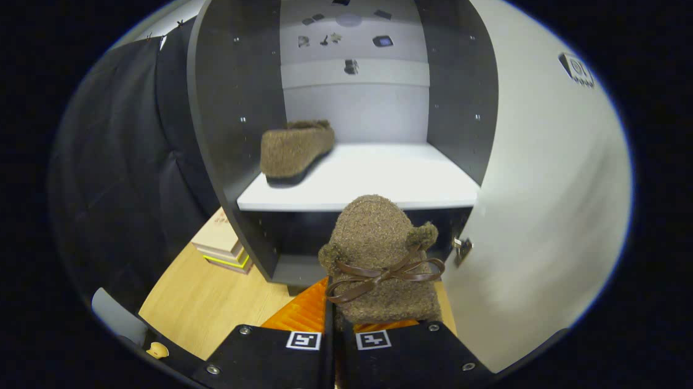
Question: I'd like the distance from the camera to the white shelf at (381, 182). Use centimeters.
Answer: The white shelf at (381, 182) sits about 27.2 cm away.

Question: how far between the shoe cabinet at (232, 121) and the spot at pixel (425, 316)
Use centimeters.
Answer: 30.7 cm or so.

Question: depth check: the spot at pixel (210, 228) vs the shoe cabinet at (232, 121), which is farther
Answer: That's the spot at pixel (210, 228).

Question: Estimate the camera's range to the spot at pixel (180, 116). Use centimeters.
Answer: About 61.6 cm from the camera.

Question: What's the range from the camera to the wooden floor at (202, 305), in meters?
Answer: That's 0.343 m.

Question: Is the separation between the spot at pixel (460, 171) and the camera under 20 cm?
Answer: no

